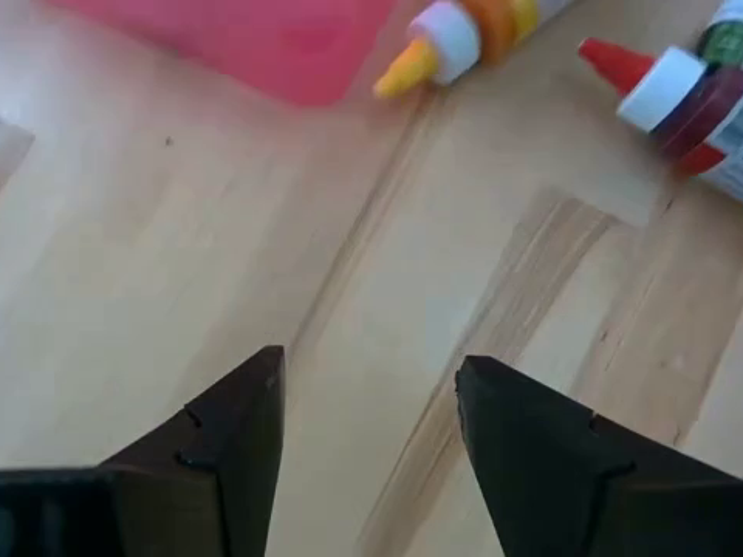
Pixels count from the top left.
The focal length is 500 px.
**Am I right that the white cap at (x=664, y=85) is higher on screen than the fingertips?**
yes

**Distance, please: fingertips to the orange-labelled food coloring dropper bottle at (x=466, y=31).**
137 mm

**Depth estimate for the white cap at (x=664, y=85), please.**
172 mm

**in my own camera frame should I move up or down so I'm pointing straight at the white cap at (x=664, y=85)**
up

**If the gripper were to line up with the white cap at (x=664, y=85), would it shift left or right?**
right

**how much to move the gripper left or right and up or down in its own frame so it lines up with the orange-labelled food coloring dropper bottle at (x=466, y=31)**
39 mm to the right; 79 mm up

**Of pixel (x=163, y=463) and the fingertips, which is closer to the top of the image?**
the fingertips

